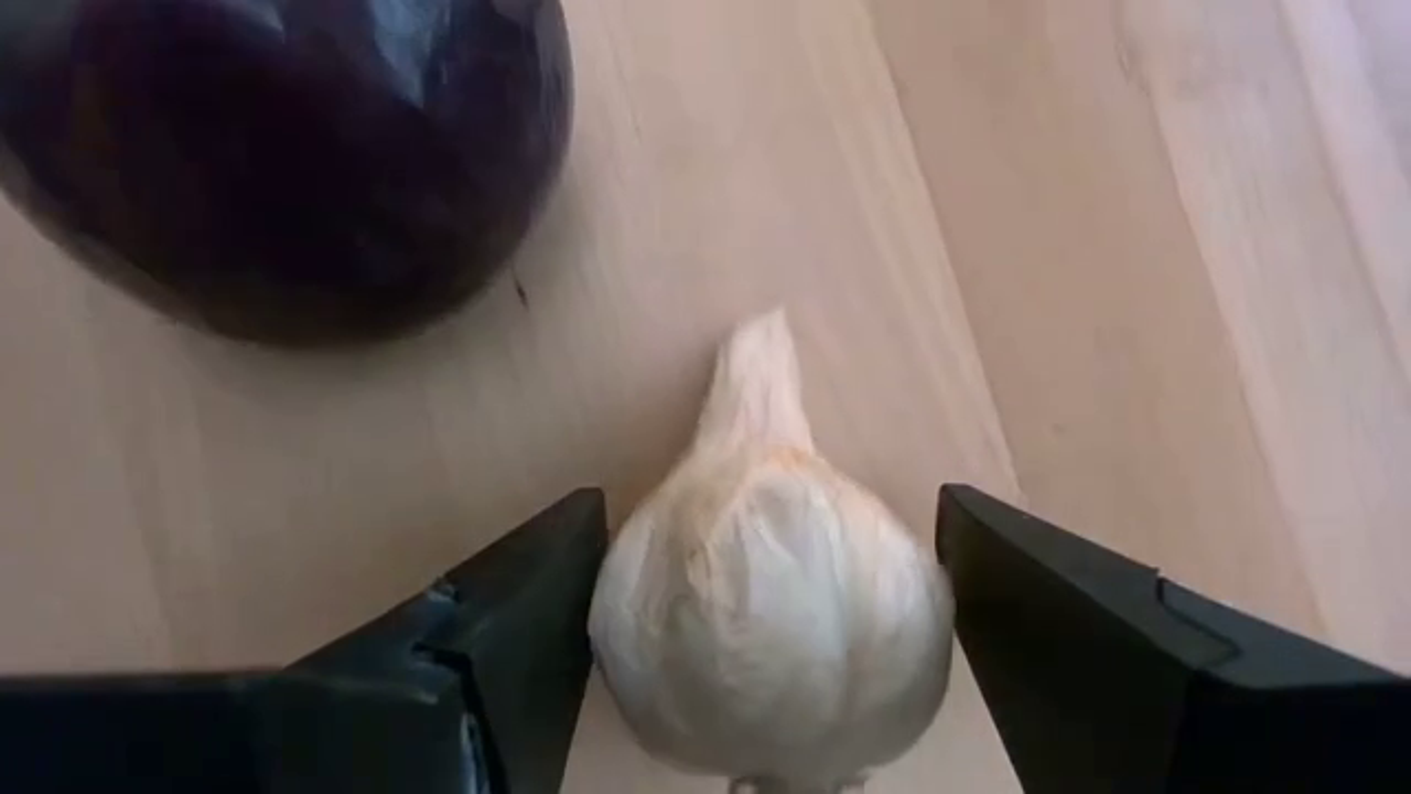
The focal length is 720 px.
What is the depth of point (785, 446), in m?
0.10
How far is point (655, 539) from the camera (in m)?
0.09
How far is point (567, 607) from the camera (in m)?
0.08
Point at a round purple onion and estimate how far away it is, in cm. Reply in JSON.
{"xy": [278, 144], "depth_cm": 7.2}
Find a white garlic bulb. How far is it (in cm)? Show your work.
Pixel: (768, 594)
Edge pixels: (605, 677), (883, 503)
Apparent size = √((883 − 605)² + (677 − 503)²) = 328 px
True size ≈ 4.1 cm
Distance from the camera = focal length × true size ÷ apparent size = 720 × 4.1 ÷ 328 = 9.0 cm
